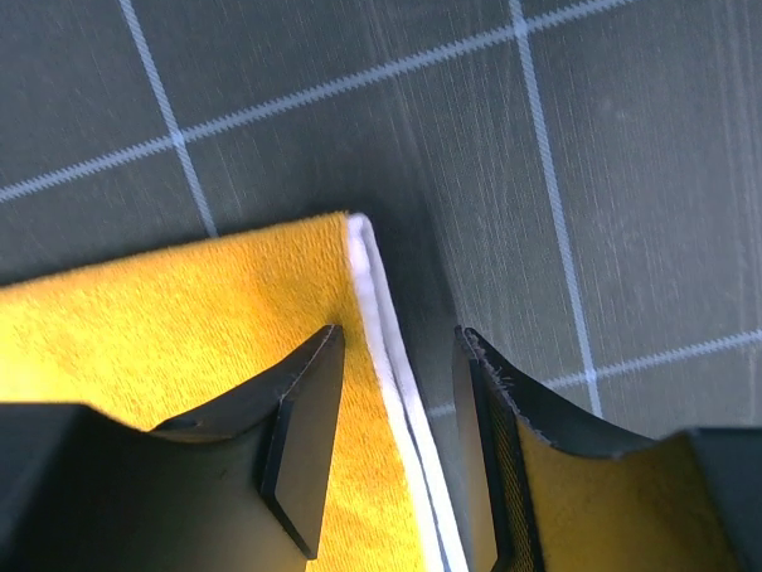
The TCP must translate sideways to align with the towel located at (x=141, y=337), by 8 centimeters left.
